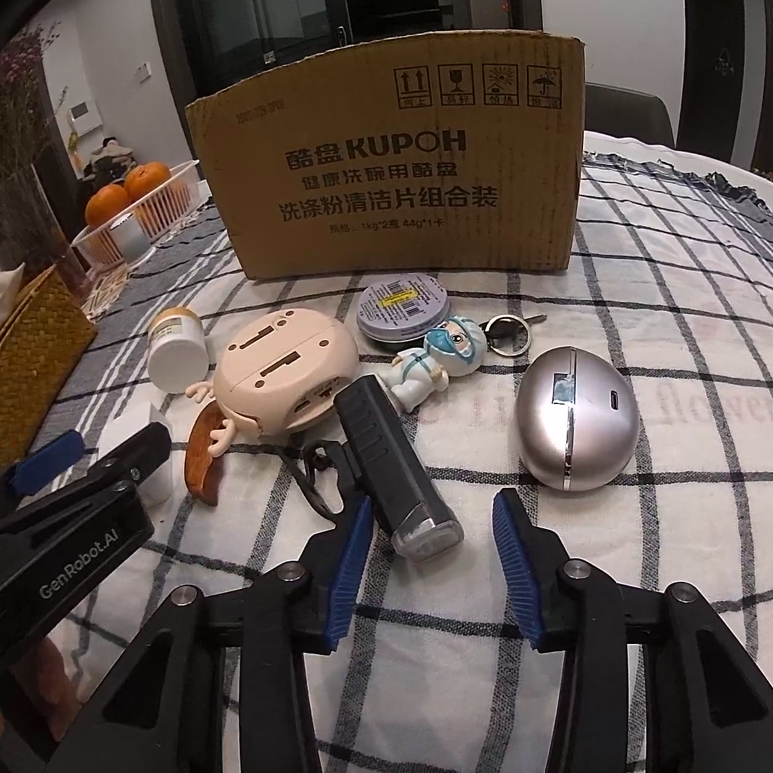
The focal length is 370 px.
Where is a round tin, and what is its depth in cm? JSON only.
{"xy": [400, 309], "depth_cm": 18.3}
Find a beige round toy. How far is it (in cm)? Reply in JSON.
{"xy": [280, 374], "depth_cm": 14.3}
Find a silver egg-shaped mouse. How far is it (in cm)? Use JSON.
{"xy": [577, 420], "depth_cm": 12.3}
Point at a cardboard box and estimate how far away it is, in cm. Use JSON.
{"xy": [430, 151], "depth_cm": 16.1}
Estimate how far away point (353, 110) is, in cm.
14.3
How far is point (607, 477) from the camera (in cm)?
12.2
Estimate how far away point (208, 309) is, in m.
0.244
